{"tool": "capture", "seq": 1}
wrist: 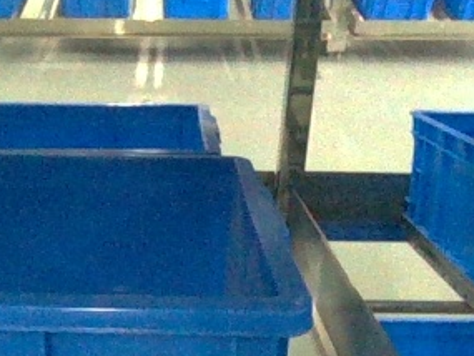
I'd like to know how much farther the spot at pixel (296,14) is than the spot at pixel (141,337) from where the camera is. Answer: 58.7 centimetres.
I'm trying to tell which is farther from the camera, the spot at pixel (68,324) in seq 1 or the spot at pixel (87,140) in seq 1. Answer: The spot at pixel (87,140) in seq 1.
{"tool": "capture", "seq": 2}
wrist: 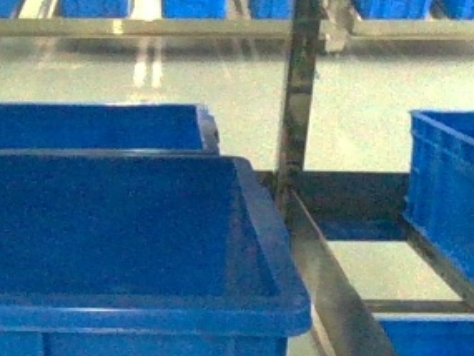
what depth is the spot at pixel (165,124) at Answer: 93.7 centimetres.
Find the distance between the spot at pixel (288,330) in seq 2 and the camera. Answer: 33.0 centimetres.
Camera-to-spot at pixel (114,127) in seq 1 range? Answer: 94.0 centimetres.
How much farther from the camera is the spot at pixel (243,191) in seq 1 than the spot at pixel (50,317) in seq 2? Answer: 23.9 centimetres.
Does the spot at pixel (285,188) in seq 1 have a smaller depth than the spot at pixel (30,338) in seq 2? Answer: No.
